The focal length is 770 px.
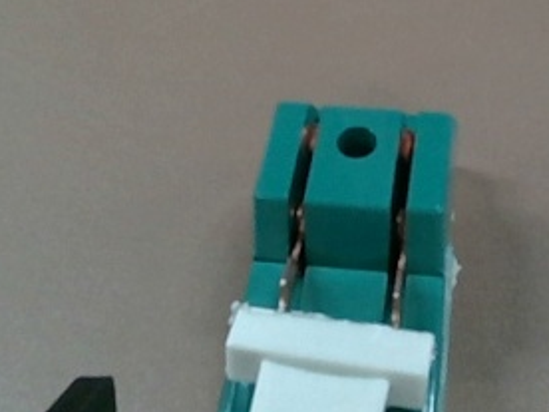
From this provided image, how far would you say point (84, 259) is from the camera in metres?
0.22

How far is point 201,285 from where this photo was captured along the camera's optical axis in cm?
20.8

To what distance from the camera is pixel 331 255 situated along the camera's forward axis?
0.17 m

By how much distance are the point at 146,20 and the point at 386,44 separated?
0.274ft

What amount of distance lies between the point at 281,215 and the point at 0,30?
158mm

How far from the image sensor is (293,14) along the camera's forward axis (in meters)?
0.26

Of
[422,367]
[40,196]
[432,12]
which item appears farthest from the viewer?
[432,12]

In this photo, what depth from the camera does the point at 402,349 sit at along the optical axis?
0.14 metres

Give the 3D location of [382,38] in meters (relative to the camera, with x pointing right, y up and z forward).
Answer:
(0.036, 0.055, 0.249)

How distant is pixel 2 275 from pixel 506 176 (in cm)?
13.9

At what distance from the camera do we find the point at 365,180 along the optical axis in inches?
6.37

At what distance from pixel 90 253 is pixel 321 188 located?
83 millimetres

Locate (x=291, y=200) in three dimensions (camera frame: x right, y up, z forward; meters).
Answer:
(0.004, 0.001, 0.164)

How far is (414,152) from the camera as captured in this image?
0.540 feet

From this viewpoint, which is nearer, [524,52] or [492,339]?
[492,339]

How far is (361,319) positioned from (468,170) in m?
0.07

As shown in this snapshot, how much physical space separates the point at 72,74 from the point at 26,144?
0.096 ft

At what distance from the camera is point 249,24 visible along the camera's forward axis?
26.1 centimetres

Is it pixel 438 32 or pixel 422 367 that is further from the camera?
pixel 438 32

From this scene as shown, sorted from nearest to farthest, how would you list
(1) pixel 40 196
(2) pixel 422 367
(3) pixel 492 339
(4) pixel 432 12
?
1. (2) pixel 422 367
2. (3) pixel 492 339
3. (1) pixel 40 196
4. (4) pixel 432 12

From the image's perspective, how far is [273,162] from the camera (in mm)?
168

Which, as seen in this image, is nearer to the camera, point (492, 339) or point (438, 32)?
point (492, 339)

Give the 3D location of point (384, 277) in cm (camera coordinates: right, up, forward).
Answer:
(2.4, -1.5, 16.5)
